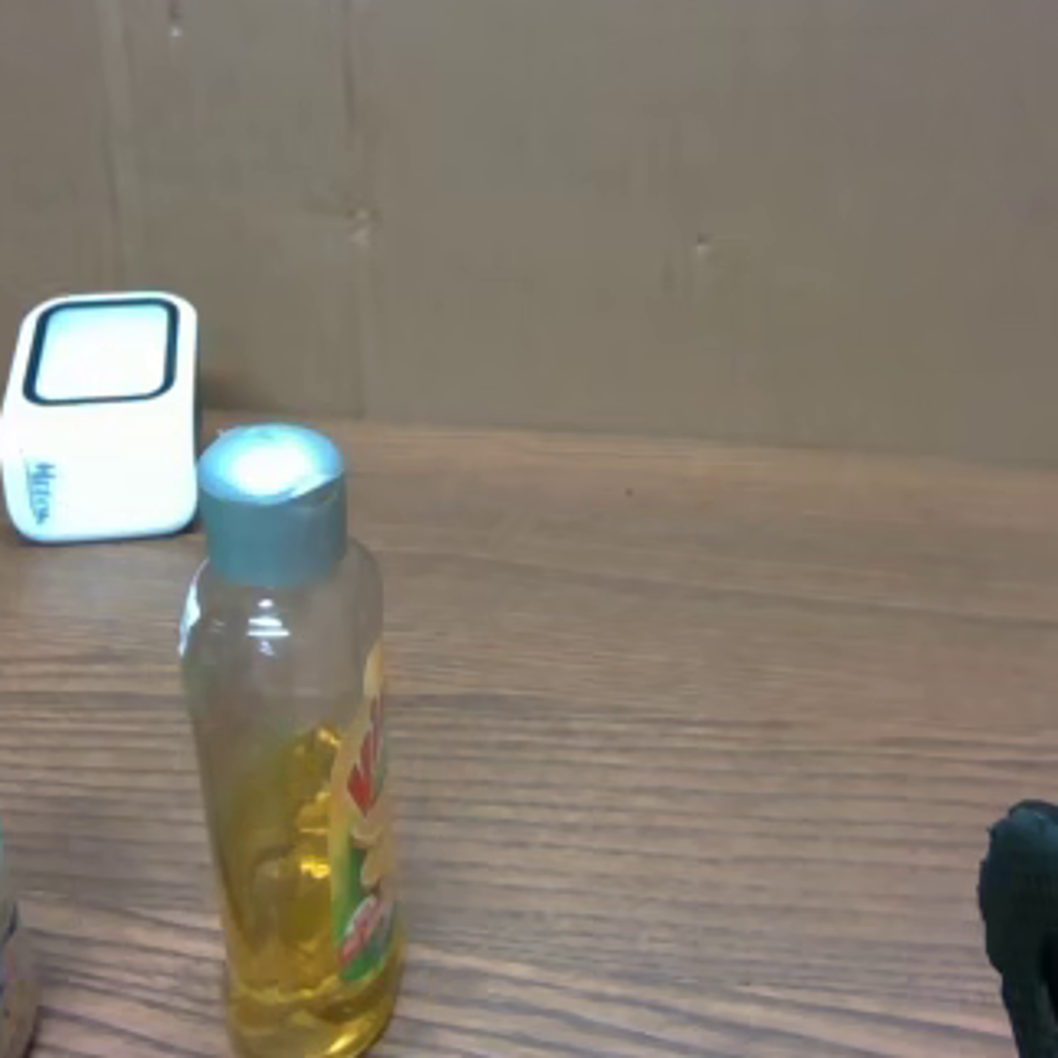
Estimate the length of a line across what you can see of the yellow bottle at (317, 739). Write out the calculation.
True size ≈ 4.2 cm
Edge pixels: (197, 747), (383, 736)
Size in pixels = √((383 − 197)² + (747 − 736)²) = 186 px
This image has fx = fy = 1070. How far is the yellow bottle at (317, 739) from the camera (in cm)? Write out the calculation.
Distance = focal length × true size ÷ size in pixels = 1070 × 4.2 ÷ 186 = 24.2 cm
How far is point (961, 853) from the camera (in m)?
0.338
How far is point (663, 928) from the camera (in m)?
0.312
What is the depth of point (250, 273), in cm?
63.3
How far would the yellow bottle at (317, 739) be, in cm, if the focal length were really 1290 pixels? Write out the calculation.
Distance = focal length × true size ÷ size in pixels = 1290 × 4.2 ÷ 186 = 29.1 cm
